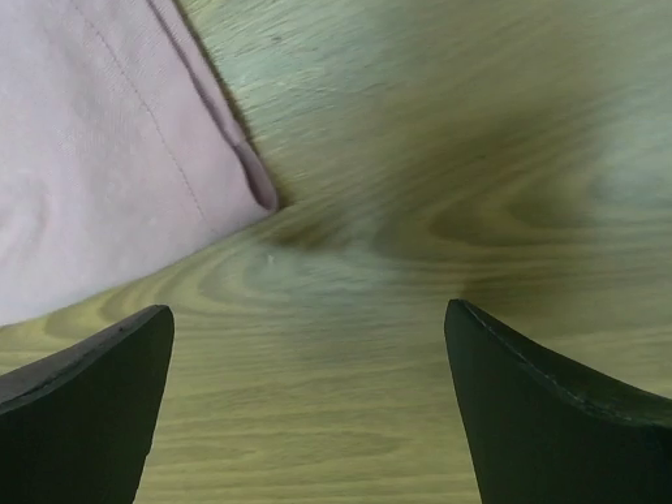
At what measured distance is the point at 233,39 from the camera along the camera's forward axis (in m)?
0.143

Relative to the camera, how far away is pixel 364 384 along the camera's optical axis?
0.182m

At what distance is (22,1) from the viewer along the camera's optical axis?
15.6 centimetres

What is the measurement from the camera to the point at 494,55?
0.127 m

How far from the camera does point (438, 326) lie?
16.4cm

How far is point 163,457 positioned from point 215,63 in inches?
6.93

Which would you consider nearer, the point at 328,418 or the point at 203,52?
the point at 203,52

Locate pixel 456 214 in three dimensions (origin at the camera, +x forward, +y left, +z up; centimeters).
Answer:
(14.7, -3.4, 1.1)

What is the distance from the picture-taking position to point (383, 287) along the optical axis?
0.163 meters

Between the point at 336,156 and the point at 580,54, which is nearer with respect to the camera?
the point at 580,54

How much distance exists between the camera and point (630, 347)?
0.149 metres

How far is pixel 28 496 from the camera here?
0.254ft

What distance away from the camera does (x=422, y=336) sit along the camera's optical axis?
0.167m

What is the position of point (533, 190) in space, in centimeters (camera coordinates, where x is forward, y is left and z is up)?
(13.8, -5.3, 1.6)

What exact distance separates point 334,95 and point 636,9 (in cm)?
7.4

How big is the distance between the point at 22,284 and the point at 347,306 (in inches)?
5.49

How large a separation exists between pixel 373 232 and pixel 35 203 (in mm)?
129

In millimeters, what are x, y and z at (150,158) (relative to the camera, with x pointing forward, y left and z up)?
(167, 61, 31)

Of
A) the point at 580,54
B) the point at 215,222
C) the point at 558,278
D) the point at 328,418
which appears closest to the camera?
the point at 580,54

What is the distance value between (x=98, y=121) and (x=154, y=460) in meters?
0.154

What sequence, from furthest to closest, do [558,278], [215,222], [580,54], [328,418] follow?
[328,418] → [215,222] → [558,278] → [580,54]

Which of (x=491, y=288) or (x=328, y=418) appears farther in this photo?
(x=328, y=418)

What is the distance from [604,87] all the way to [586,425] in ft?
0.288
